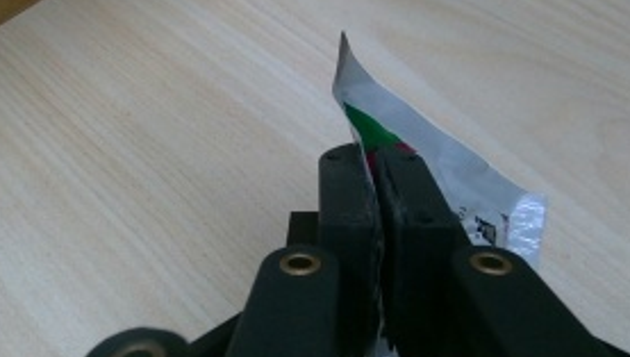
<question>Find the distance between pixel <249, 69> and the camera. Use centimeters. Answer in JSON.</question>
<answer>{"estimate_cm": 16.4}</answer>
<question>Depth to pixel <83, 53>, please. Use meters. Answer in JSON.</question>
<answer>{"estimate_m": 0.169}</answer>
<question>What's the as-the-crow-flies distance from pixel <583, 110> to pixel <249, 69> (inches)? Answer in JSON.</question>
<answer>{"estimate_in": 4.3}</answer>
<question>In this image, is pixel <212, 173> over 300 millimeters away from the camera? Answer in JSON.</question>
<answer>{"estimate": false}</answer>
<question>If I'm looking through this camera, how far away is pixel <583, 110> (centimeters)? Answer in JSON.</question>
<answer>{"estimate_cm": 15.3}</answer>
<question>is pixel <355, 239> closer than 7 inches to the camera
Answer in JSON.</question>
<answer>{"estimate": true}</answer>
